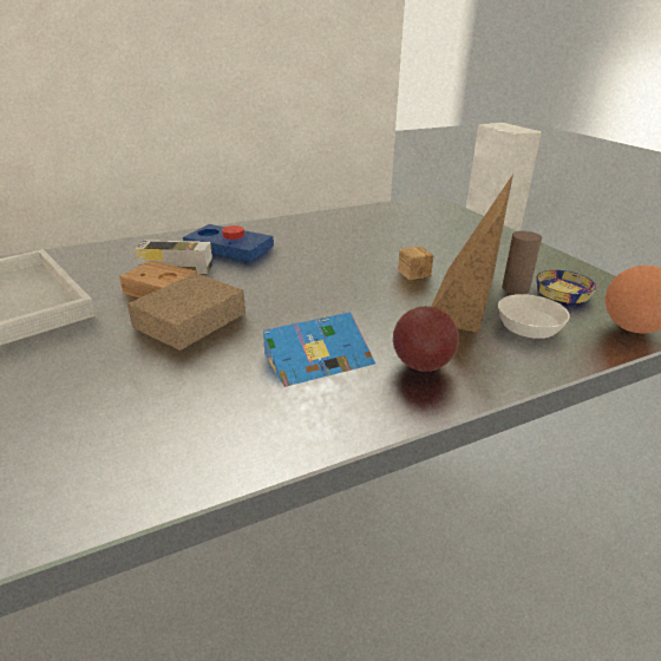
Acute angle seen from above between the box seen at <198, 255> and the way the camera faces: 88°
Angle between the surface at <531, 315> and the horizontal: 1°
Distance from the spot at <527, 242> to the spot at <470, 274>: 11.2 centimetres
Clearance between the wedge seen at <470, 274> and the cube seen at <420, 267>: 1.5 centimetres
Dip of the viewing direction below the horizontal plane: 31°
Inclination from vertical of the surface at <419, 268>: 0°
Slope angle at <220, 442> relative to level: 0°
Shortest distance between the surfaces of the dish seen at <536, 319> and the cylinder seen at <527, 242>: 3.4 centimetres
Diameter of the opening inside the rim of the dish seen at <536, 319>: 6.5 centimetres
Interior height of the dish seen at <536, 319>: 1.3 centimetres
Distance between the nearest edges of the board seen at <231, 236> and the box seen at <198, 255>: 3.2 centimetres
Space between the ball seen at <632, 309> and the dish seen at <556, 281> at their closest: 3.0 centimetres
